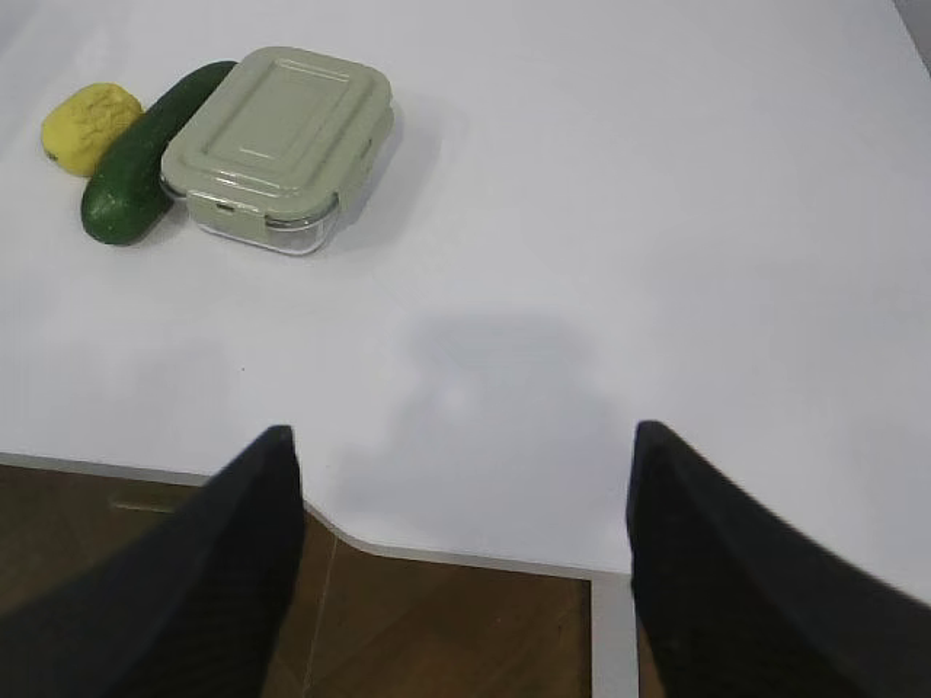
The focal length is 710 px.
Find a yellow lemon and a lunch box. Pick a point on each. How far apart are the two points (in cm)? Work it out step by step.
Yellow lemon: at (92, 122), depth ≈ 43.2 cm
Lunch box: at (280, 143), depth ≈ 39.7 cm
Gap across the image ≈ 12.3 cm
Depth gap = 43.2 − 39.7 = 3.5 cm
Distance = √(gap across the image² + depth gap²) = √(12.3² + 3.5²) = 12.8 cm
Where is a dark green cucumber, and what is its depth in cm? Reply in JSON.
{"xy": [147, 153], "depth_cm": 41.5}
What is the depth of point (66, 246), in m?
0.422
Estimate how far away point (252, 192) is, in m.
0.377
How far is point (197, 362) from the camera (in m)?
0.380
